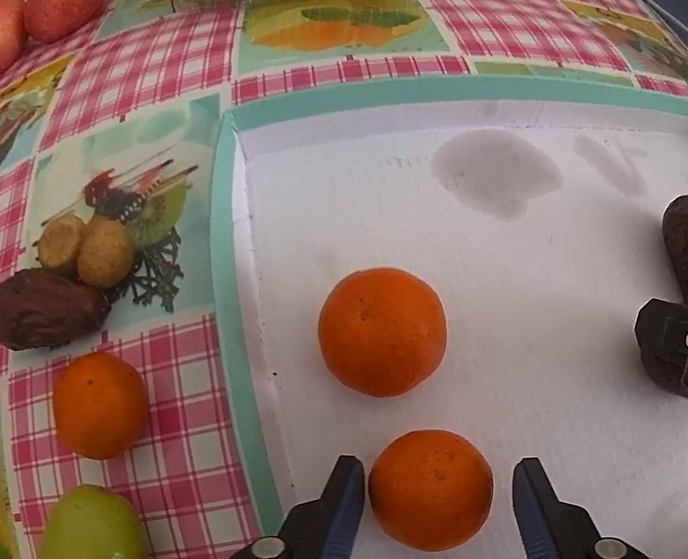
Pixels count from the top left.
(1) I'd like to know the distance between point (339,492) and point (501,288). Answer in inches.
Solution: I'd say 3.9 in.
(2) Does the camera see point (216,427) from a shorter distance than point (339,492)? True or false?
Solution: False
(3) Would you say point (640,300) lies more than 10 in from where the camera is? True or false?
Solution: False
